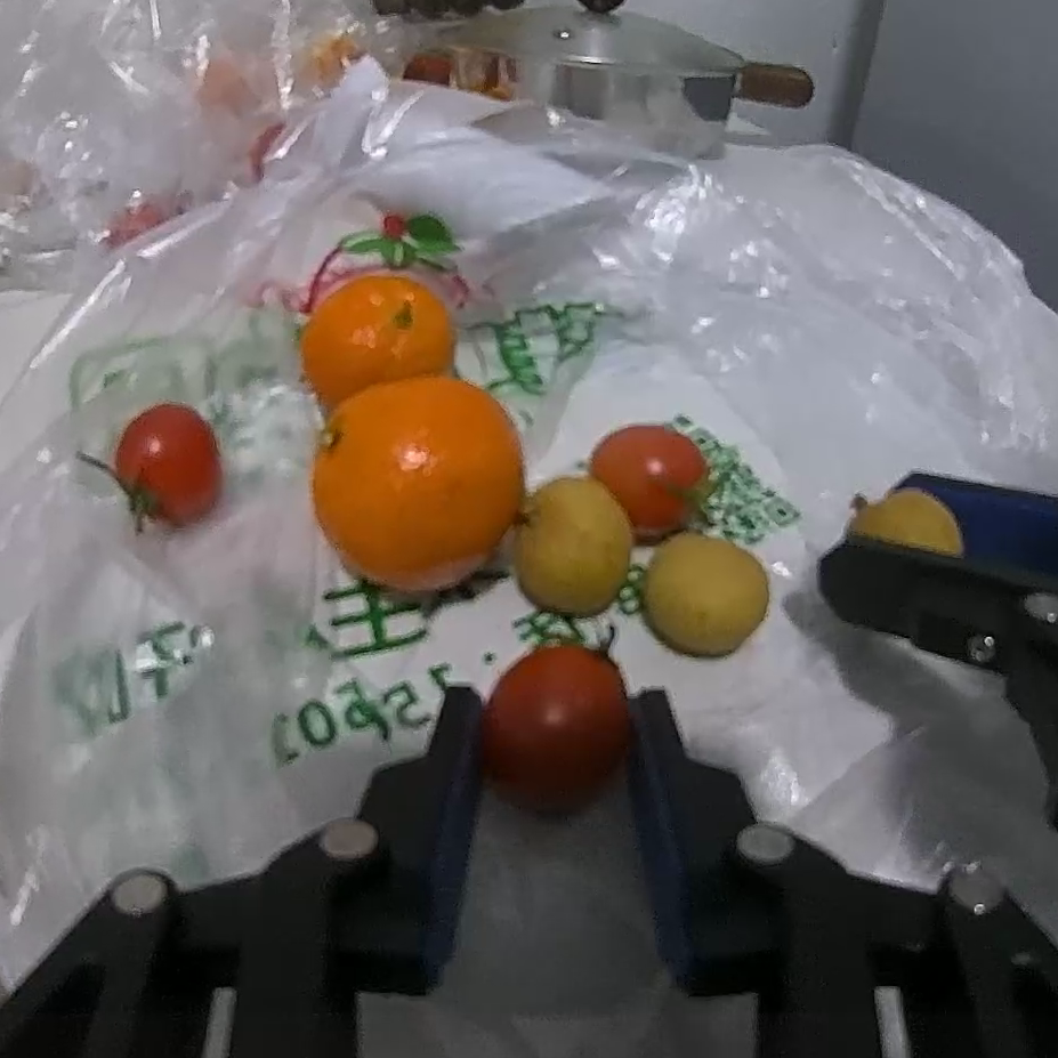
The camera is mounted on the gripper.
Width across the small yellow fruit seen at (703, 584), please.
~2.5 cm
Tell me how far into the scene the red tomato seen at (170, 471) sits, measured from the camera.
~14.1 cm
